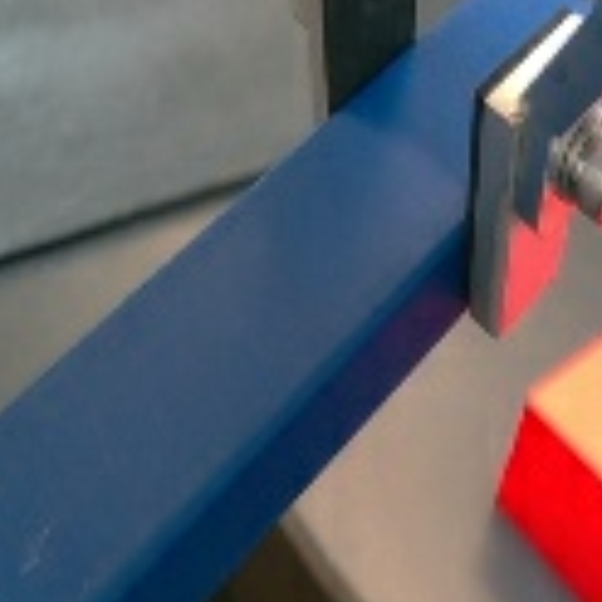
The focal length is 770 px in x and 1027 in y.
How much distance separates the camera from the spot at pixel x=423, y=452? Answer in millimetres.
357
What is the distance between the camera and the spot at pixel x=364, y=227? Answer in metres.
0.126
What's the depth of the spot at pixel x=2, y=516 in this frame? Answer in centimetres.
10.7
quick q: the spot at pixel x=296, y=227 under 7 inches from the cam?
Yes
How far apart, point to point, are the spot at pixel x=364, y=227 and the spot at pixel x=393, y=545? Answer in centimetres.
21.5
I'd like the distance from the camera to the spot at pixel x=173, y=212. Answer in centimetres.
44.9
